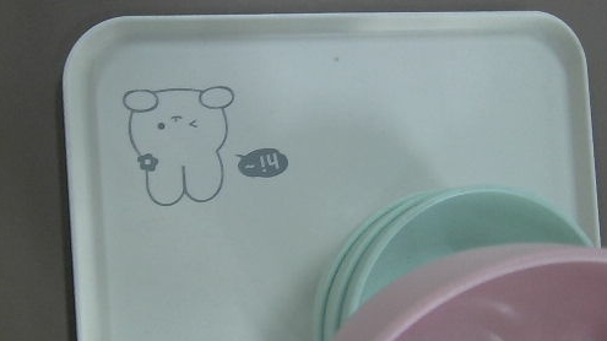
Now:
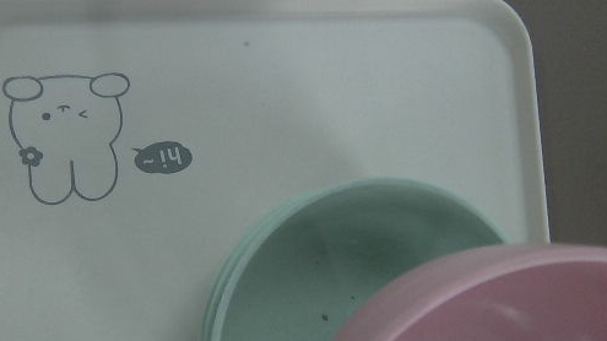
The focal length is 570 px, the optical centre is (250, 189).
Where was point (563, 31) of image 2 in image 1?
out of view
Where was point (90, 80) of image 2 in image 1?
[199, 93]
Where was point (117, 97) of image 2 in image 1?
[223, 108]
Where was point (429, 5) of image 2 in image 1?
[496, 25]
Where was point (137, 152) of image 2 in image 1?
[240, 158]
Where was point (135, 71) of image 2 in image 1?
[239, 85]
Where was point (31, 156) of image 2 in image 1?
[148, 162]
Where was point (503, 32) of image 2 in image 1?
[560, 50]
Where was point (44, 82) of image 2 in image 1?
[159, 95]
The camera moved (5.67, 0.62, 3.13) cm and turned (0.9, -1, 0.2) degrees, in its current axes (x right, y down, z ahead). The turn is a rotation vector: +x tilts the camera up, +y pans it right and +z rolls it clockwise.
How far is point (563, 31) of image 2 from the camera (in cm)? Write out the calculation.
Same point in image 1: out of view, so can't triangulate
Depth: about 33.0 cm
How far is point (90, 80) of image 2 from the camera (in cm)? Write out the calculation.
Same point in image 1: (199, 93)
Lens distortion: small
Without the rotation = (199, 93) rotated by (-0.9, 1, -0.2) degrees = (209, 102)
Shift in x = 209 - 90 = 119 px
Pixels from centre = 209 - 250 = -41 px
Depth = (focal length * move right - pixels from centre * move ahead) / shift = (570 * 5.67 - (-41) * 3.13) / 119 = (3231.9 - (-128.33)) / 119 = 3360.23 / 119 = 28.2 cm
